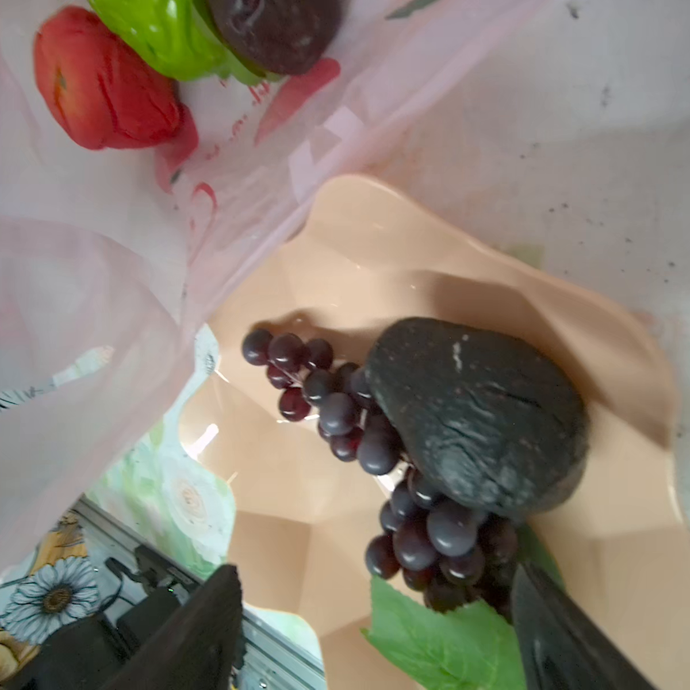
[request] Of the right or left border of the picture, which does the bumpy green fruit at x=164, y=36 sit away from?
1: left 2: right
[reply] 2
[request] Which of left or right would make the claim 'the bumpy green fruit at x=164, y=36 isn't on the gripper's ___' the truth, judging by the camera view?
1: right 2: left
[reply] 1
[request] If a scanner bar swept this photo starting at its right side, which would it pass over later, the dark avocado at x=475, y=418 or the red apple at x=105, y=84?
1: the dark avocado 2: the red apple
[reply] 2
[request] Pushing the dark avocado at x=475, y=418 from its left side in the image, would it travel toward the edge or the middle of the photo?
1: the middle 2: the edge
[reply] 2
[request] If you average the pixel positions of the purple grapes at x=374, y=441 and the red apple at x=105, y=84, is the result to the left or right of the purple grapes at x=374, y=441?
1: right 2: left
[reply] 2
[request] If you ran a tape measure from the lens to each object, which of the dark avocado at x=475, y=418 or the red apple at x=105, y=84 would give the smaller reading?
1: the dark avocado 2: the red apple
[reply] 1
